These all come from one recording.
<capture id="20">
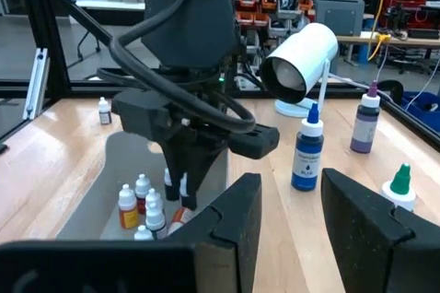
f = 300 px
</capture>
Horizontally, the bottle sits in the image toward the right.
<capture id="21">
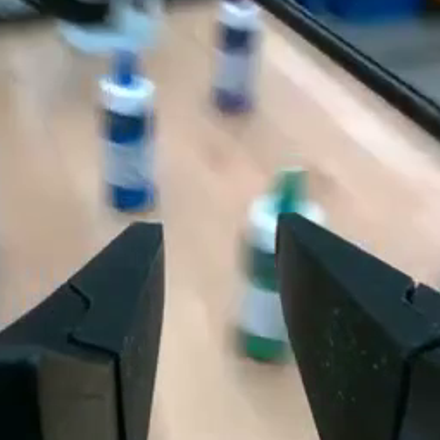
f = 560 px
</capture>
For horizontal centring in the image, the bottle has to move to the right.
